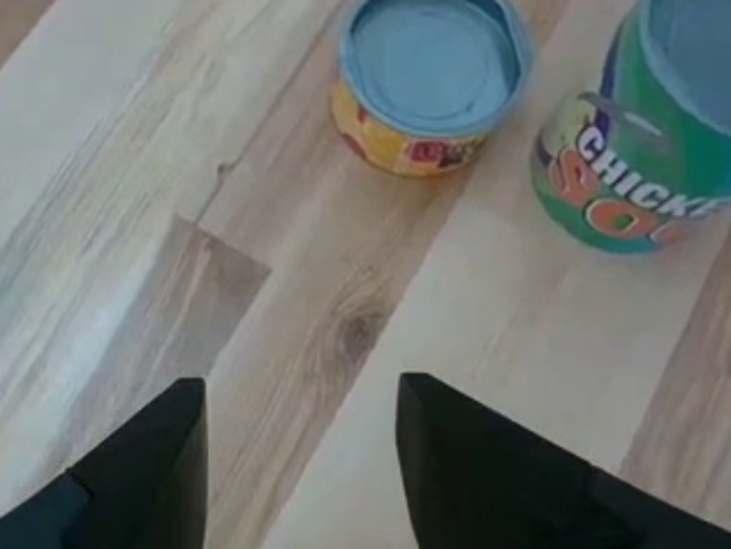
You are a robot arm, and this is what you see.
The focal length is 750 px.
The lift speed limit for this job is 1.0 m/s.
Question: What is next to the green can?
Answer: A short yellow can with a blue top is next to the green can.

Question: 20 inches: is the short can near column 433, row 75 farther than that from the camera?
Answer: nope

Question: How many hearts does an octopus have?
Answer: An octopus has three hearts.

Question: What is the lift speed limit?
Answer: The lift speed limit is 1.0 m/s.

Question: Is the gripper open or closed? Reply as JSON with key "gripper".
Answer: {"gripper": "open"}

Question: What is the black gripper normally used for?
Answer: Grasping and picking up objects

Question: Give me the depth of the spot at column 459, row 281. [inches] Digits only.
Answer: 10.7

